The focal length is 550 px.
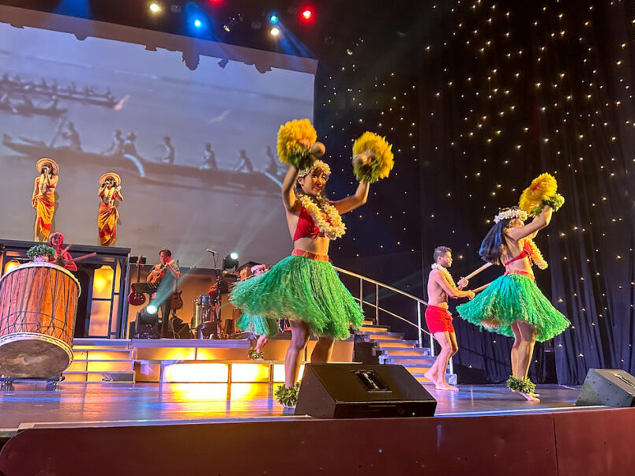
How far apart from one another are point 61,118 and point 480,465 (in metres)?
9.63

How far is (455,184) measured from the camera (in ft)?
28.5

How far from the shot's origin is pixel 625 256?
6.79 meters

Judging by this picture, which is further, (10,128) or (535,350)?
(10,128)

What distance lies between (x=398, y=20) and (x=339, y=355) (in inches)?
260

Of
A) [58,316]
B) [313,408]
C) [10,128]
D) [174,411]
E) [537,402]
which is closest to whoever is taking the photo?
[313,408]

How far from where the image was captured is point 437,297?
6302 mm

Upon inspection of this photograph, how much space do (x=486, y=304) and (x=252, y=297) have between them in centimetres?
240

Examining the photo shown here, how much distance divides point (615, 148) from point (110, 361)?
6982 millimetres

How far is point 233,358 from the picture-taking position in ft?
25.8

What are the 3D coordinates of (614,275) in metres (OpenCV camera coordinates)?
(3.61, 0.46, 6.89)

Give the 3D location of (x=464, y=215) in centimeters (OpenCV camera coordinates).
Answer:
(222, -34, 846)

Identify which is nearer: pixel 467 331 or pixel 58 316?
pixel 58 316

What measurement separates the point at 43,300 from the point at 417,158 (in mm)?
7193

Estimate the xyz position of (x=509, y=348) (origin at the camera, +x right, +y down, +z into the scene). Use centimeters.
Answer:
(271, 156, 792)

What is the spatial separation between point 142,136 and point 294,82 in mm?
3366

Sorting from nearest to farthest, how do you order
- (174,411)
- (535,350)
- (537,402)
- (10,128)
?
(174,411) < (537,402) < (535,350) < (10,128)

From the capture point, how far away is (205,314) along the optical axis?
9.00m

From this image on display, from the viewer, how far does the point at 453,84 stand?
908cm

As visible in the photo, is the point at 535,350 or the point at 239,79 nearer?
the point at 535,350

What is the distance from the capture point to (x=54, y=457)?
5.68 ft

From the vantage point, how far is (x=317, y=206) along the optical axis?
3.40 metres

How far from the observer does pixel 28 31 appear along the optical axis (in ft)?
31.8
